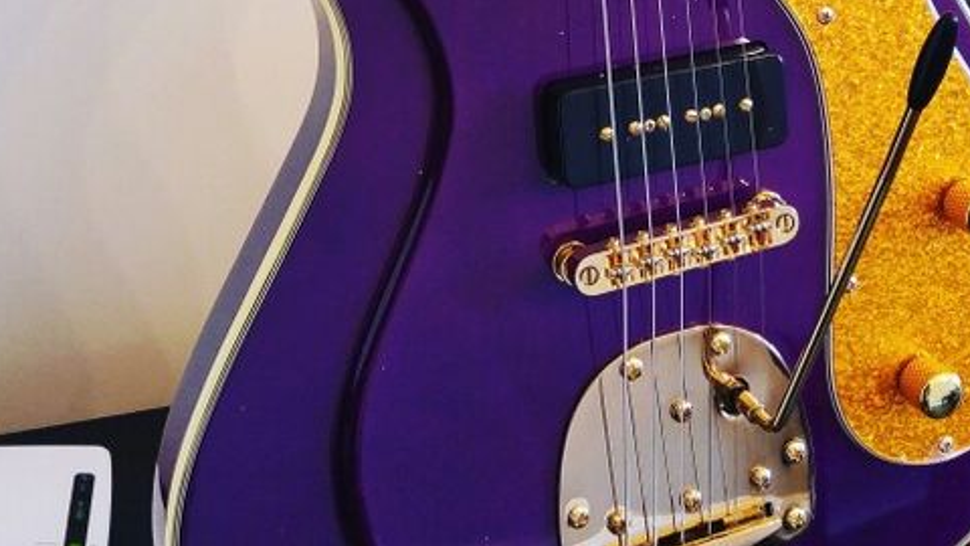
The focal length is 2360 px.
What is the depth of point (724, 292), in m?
0.910
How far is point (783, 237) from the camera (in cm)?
90.9
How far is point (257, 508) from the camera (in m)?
0.848
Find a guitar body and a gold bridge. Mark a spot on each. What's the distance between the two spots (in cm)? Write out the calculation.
Guitar body: pixel (461, 219), depth ≈ 86.0 cm
Gold bridge: pixel (675, 247), depth ≈ 88.9 cm
Gap across the image ≈ 8.0 cm
Depth gap = 88.9 - 86.0 = 2.9 cm
Total distance = √(gap across the image² + depth gap²) = √(8.0² + 2.9²) = 8.5 cm
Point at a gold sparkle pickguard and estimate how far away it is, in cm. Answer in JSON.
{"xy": [869, 57], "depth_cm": 91.9}
